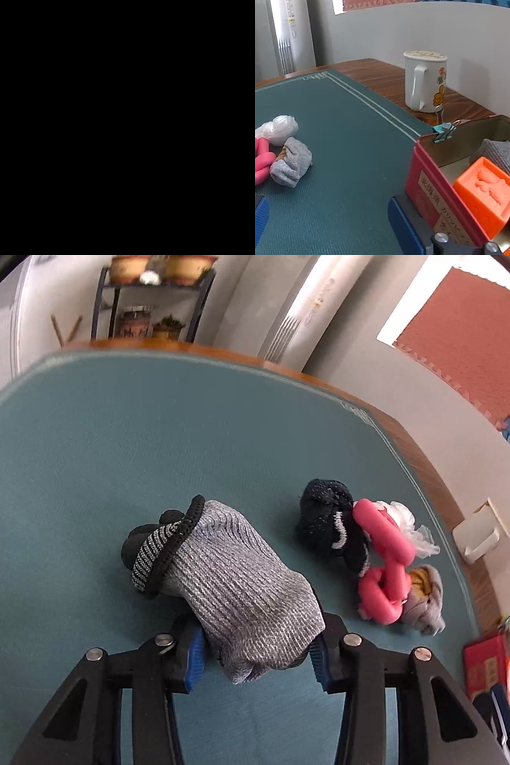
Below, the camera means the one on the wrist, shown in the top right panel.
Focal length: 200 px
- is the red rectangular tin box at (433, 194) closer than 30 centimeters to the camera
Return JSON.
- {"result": true}
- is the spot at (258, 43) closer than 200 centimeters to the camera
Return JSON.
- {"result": true}
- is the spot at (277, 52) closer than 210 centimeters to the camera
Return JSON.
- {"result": true}
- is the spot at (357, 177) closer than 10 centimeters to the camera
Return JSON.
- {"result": false}
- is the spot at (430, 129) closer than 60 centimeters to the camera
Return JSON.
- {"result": true}
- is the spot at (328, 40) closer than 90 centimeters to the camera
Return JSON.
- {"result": false}
